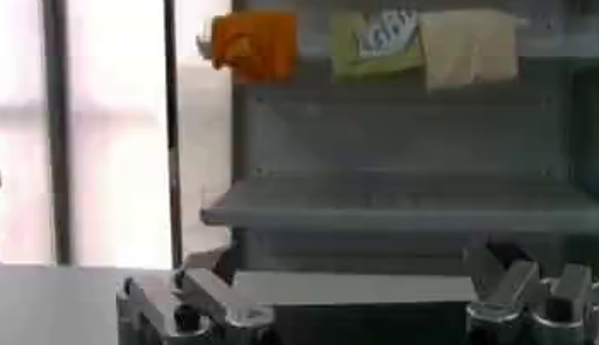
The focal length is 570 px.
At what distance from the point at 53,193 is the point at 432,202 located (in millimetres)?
1357

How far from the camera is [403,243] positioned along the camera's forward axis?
154.3 cm

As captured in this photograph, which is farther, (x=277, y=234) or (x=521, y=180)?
(x=277, y=234)

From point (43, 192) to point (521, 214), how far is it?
161.6 centimetres

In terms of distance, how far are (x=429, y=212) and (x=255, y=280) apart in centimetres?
61.9

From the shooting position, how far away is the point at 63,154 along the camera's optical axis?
78.03 inches

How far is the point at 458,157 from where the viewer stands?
1.522 m

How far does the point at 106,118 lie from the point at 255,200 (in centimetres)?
86.4

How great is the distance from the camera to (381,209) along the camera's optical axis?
4.018 ft

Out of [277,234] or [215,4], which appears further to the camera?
[215,4]

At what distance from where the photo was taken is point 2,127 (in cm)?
203.3

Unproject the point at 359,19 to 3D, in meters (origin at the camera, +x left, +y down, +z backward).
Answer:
(-0.126, -0.320, -1.162)

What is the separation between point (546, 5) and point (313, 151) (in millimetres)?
746

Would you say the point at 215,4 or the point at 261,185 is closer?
the point at 261,185

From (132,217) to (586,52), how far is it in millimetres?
1498

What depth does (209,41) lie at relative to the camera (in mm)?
1234

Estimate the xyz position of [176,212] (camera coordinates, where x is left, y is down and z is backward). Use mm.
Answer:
(245, 79, -1168)

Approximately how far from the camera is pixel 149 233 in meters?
1.969

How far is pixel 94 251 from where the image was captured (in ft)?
6.644

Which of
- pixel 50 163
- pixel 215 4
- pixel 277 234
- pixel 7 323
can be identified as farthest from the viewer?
pixel 50 163

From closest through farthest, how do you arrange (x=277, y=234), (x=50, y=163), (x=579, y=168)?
(x=579, y=168)
(x=277, y=234)
(x=50, y=163)

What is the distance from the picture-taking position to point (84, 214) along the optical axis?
2.012 metres

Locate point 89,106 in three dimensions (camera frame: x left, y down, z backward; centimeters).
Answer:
(70.3, -22.3, -194.4)
